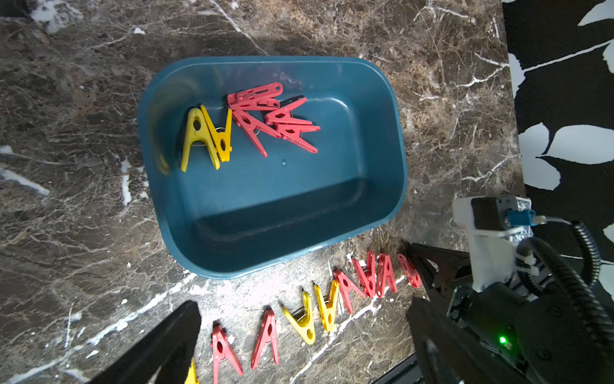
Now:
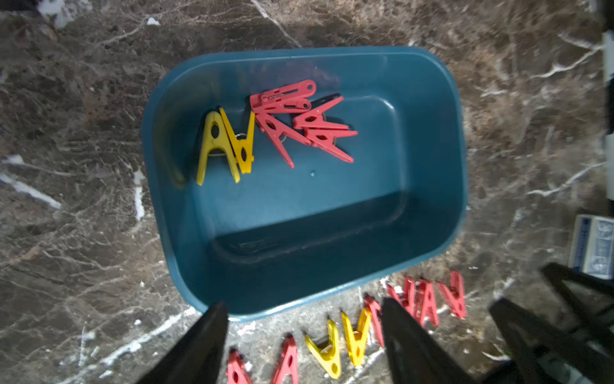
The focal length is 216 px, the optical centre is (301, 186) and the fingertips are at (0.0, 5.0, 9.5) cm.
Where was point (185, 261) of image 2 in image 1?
[177, 237]
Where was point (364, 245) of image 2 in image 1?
[329, 221]
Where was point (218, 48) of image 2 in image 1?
[198, 55]
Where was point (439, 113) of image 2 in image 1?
[383, 112]
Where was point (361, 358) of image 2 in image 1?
[333, 325]
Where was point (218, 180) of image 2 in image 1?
[200, 168]
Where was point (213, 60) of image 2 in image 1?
[196, 62]
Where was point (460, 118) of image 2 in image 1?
[399, 116]
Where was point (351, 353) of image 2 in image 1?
[324, 321]
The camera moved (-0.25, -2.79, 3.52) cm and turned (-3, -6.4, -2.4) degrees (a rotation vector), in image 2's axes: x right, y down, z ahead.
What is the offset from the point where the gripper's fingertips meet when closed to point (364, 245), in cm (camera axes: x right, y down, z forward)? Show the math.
In image 1: (329, 221)
Lens distortion: small
Corrected for the turn = (329, 221) rotated by (3, 6.4, 2.4) degrees = (352, 212)
Shift in y = 212 − 245 = -33 px
Pixels from centre = 212 − 186 = 26 px
Depth = (focal length × move down − pixels from centre × move ahead) / shift = (216 × (-2.79) − 26 × 3.52) / (-33) = (-602.64 − 91.52) / (-33) = -694.16 / (-33) = 21.0 cm
Right of the camera ≈ 6.1 cm
Down from the camera ≈ 5.4 cm
Offset = (right, down, depth) − fingertips = (6.1, 5.4, 21.0) − (0.0, 5.0, 9.5) = (6.1, 0.4, 11.5) cm
Between the fingers? no
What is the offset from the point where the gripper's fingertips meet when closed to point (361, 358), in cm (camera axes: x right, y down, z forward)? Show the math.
In image 1: (333, 325)
Lens distortion: small
Corrected for the turn = (333, 325) rotated by (3, 6.4, 2.4) degrees = (351, 314)
Shift in y = 314 − 358 = -44 px
Pixels from centre = 314 − 186 = 128 px
Depth = (focal length × move down − pixels from centre × move ahead) / shift = (216 × (-2.79) − 128 × 3.52) / (-44) = (-602.64 − 450.56) / (-44) = -1053.2 / (-44) = 23.9 cm
Right of the camera ≈ 6.7 cm
Down from the camera ≈ 17.9 cm
Offset = (right, down, depth) − fingertips = (6.7, 17.9, 23.9) − (0.0, 5.0, 9.5) = (6.7, 12.9, 14.4) cm
Between the fingers? no
